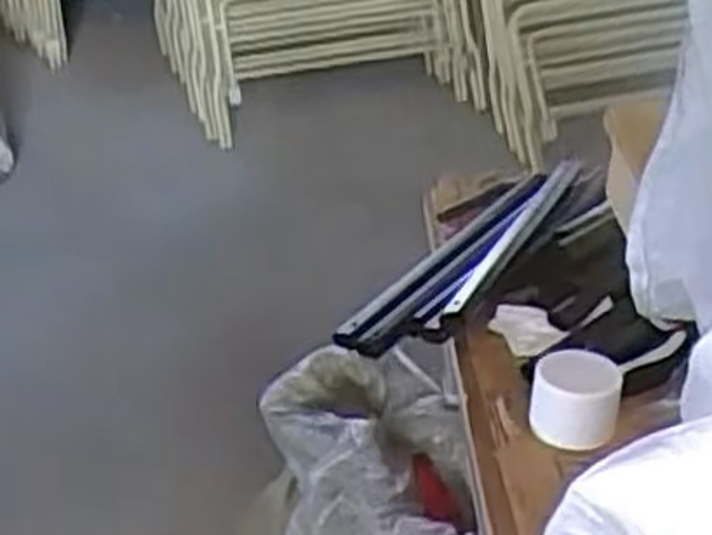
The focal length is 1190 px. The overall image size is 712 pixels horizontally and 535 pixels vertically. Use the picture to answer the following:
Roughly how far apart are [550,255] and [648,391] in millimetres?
192

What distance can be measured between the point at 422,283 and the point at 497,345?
9.4 cm

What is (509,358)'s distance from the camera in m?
1.021

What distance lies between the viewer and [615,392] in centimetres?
89.7

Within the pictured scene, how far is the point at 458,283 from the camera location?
1.052 m

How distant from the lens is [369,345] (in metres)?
1.045

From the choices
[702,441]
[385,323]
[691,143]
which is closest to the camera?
[702,441]

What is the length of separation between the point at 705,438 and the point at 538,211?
1.832ft

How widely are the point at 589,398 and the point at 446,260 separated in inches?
9.99

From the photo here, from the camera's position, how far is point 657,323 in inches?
37.92

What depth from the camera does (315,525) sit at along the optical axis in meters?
1.256

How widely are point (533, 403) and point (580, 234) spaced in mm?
256

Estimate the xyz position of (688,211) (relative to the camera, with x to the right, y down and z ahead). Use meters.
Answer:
(0.265, -0.044, 0.943)

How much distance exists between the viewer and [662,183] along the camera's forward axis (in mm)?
948

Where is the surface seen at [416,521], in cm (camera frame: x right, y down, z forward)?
(6.2, 25.8, 118.9)

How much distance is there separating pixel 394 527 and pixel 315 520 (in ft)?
0.350

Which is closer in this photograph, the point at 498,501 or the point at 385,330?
the point at 498,501

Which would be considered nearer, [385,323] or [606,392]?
[606,392]

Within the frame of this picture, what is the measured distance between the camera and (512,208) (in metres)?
1.171

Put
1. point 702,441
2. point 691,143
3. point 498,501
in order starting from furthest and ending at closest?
point 691,143 > point 498,501 > point 702,441

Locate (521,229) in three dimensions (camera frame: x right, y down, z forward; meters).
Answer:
(0.156, -0.036, 1.119)

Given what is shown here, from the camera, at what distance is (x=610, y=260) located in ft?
3.468

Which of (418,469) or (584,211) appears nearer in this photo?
(584,211)
